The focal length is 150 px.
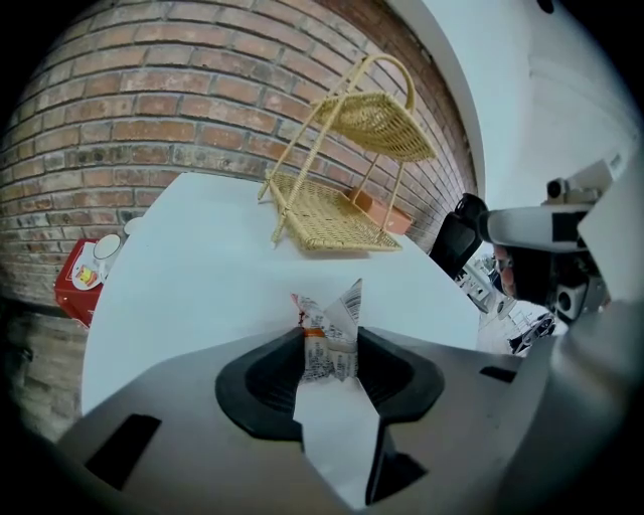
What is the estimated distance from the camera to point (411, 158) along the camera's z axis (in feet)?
0.648

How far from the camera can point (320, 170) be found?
1.469 feet

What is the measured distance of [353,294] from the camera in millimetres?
103

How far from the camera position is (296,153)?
379 mm

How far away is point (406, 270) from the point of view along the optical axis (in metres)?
0.341

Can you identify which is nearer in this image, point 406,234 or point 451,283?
point 451,283

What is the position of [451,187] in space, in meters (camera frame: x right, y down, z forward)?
(0.933, -0.501, 0.869)

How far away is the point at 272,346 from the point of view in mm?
68

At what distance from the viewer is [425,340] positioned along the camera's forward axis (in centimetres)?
18.3

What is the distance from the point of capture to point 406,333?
0.595ft

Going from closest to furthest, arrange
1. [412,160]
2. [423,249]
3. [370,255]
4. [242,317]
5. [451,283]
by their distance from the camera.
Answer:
[242,317] < [412,160] < [370,255] < [451,283] < [423,249]

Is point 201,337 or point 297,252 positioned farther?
point 297,252

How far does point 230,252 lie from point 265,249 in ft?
0.148

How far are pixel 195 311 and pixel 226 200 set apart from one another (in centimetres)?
22.7

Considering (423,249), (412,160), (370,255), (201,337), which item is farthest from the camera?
(423,249)

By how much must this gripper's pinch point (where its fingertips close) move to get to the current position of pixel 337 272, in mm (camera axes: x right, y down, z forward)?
(12, -28, 116)

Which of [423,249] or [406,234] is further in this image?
[423,249]

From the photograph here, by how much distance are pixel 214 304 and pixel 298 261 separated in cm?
11.8

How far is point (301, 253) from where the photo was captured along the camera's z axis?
0.732 feet

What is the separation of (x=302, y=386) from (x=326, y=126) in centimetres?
26.2

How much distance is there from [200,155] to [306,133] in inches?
11.02

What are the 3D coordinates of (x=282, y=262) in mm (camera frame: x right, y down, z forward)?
(-55, 9, 194)

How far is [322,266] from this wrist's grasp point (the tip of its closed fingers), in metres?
0.119

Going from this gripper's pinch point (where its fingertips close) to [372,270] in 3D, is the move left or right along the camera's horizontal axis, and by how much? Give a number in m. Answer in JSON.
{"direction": "right", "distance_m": 0.082}

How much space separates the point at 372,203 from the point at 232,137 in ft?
1.400

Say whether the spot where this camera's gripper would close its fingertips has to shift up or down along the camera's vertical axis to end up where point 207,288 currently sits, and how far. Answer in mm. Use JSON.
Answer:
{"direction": "up", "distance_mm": 22}

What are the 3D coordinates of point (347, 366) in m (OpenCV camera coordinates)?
(0.015, 0.073, 0.086)
